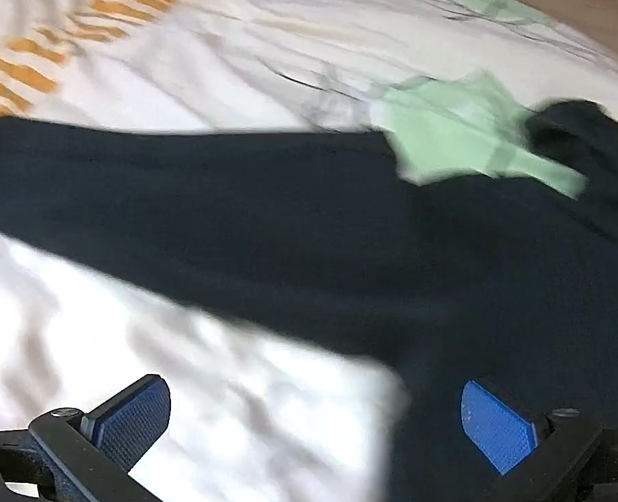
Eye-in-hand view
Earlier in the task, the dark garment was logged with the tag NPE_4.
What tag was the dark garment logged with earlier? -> NPE_4
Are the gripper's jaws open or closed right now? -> The gripper is open.
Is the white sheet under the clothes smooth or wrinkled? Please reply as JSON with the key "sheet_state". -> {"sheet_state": "wrinkled"}
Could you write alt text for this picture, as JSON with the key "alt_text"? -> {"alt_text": "A dark garment and a pale green cloth lying on a white patterned sheet, seen from above a gripper with blue pads."}
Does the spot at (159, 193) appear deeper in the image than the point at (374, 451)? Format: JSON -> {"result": true}
